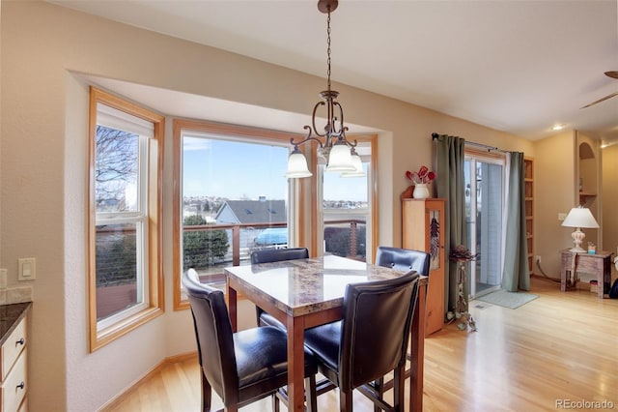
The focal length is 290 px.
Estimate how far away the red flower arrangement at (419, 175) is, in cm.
323.6
